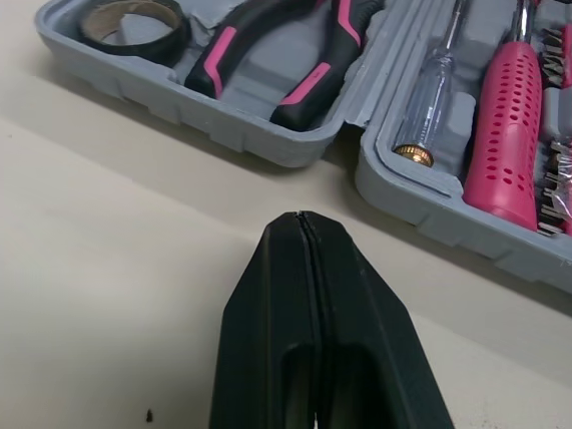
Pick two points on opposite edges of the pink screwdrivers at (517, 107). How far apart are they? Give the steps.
Actual size ≈ 2.1 cm
Edges: (480, 106), (540, 109)
Size in pixels = sqrt((540 - 480)^2 + (109 - 106)^2) = 60 px
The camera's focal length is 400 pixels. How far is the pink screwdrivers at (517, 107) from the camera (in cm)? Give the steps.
Depth = focal length * actual size / size in pixels = 400 * 2.1 / 60 = 14.0 cm
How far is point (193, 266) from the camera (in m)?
0.11
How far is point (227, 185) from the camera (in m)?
0.12
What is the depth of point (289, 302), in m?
0.06
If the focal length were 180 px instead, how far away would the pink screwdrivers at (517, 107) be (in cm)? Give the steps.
Depth = focal length * actual size / size in pixels = 180 * 2.1 / 60 = 6.3 cm
